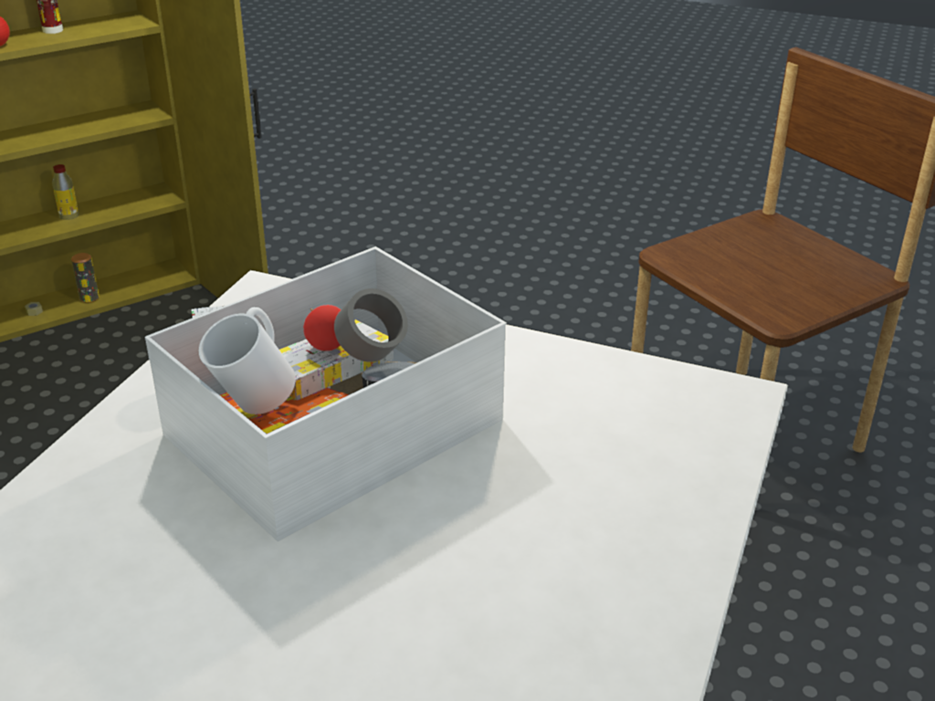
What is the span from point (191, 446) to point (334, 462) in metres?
0.237

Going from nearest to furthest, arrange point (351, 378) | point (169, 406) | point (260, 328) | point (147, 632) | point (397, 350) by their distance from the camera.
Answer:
point (147, 632)
point (260, 328)
point (169, 406)
point (351, 378)
point (397, 350)

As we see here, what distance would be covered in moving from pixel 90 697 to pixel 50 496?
14.48 inches

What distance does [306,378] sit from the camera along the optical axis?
61.74 inches

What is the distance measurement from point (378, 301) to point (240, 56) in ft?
4.008

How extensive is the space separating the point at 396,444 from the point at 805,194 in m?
2.667

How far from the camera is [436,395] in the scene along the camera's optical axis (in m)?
1.548

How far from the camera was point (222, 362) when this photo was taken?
4.993 ft

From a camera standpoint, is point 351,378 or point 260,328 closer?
point 260,328

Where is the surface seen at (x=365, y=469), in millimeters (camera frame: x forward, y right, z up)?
(1513, -137, -160)

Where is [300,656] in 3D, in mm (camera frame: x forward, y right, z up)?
(1295, -192, -353)

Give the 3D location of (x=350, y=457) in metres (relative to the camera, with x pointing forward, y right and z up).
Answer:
(1.481, -0.155, -0.141)

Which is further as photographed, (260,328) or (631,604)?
(260,328)

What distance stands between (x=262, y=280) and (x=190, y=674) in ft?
2.944

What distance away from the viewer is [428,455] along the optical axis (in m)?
1.592

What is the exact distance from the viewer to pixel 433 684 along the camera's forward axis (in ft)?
4.145

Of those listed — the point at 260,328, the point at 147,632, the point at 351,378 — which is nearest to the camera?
the point at 147,632

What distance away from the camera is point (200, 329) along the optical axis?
160.1 centimetres

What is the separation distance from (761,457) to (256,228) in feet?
5.339

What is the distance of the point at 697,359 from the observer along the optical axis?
116.63 inches

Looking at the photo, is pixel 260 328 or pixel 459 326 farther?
pixel 459 326

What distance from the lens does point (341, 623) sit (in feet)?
4.389

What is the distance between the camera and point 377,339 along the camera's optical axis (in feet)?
5.449
